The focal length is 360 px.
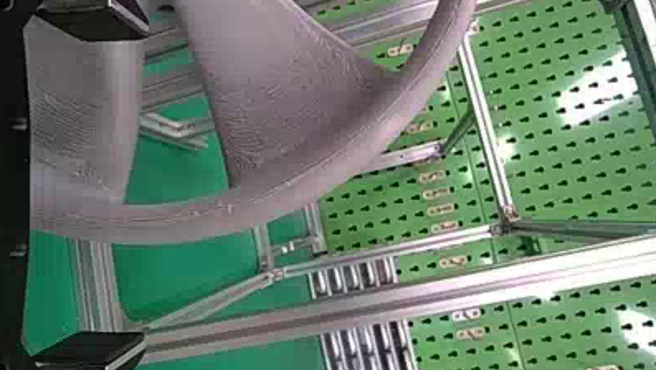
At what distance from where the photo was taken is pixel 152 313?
35.2 centimetres

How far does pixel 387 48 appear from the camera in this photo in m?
1.10

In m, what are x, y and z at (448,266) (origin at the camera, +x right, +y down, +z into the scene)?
(0.342, 0.233, 1.009)

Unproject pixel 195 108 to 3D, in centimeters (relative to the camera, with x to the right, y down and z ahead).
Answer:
(-20.6, -12.0, 55.5)

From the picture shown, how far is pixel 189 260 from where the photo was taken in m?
0.43

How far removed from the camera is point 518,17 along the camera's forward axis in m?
1.04

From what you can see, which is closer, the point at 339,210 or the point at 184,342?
the point at 184,342

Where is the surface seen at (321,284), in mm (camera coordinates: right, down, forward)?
(-17, 255, 910)

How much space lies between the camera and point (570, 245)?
3.145 feet

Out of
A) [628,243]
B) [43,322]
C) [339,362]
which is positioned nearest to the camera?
[628,243]

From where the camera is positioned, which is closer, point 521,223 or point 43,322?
point 43,322

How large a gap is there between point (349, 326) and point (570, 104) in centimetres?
106.4

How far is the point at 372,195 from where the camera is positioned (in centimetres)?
106.7

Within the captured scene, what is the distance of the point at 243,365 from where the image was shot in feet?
1.63

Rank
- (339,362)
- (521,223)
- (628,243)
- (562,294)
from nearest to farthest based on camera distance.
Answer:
(628,243) → (521,223) → (339,362) → (562,294)

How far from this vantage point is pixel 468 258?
1002 millimetres

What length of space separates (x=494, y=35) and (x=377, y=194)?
0.58 meters

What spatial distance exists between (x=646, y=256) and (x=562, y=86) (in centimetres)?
98.1

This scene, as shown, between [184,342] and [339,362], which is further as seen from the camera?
[339,362]

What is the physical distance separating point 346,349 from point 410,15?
0.83 m

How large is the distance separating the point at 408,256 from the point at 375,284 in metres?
0.19

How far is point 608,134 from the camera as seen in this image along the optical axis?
972 millimetres

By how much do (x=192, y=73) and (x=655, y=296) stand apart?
47.74 inches
